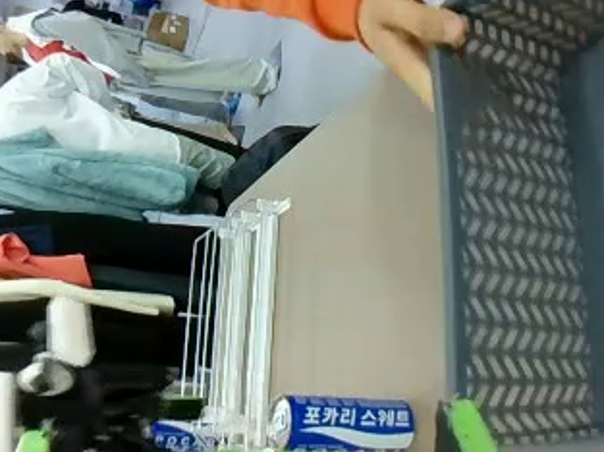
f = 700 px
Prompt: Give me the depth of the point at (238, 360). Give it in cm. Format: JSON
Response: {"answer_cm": 111.3}

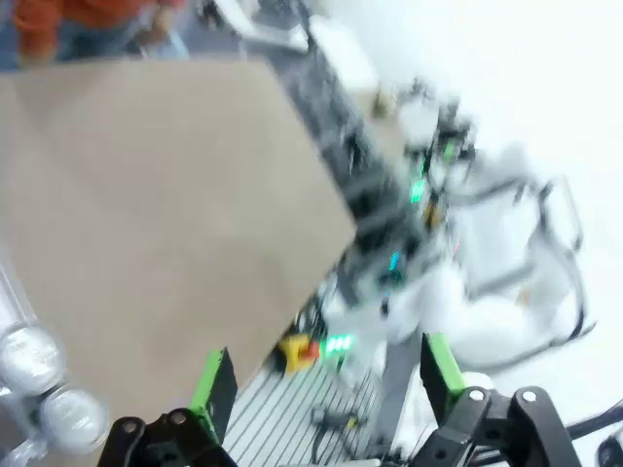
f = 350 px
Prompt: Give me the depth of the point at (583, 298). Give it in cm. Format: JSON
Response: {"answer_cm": 63.4}

